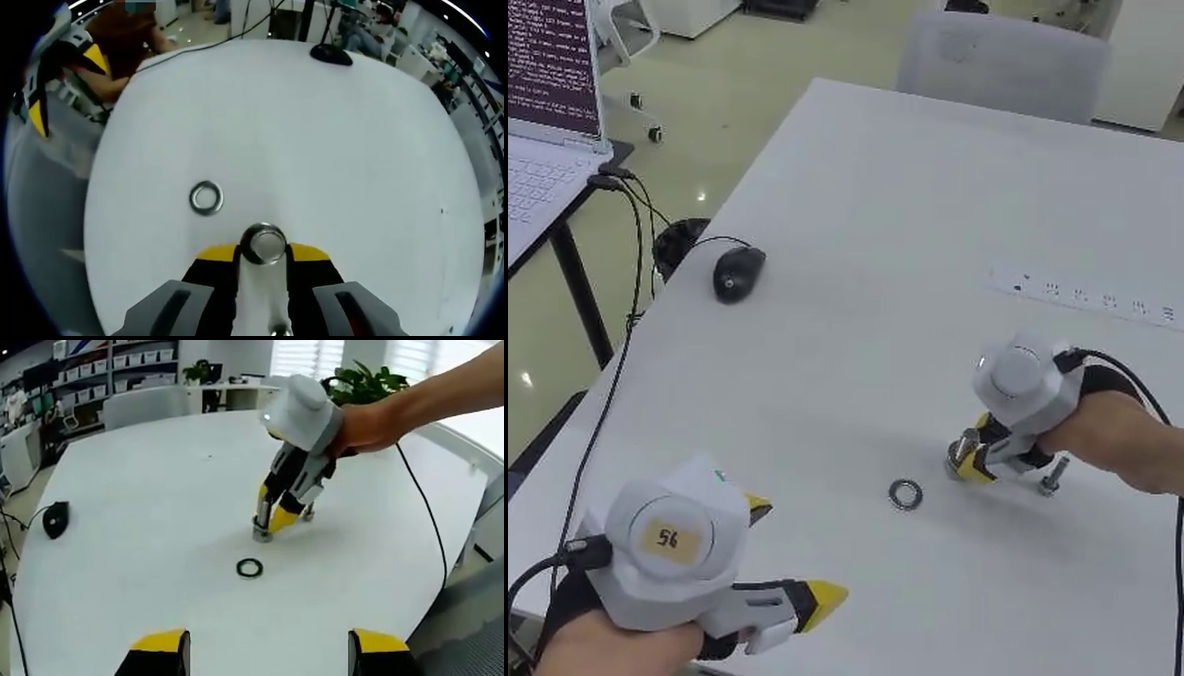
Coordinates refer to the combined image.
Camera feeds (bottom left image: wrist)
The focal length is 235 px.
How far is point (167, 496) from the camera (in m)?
0.429
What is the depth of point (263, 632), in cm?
23.6
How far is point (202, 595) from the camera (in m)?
0.266
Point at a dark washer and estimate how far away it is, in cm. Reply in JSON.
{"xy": [251, 566], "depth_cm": 31.1}
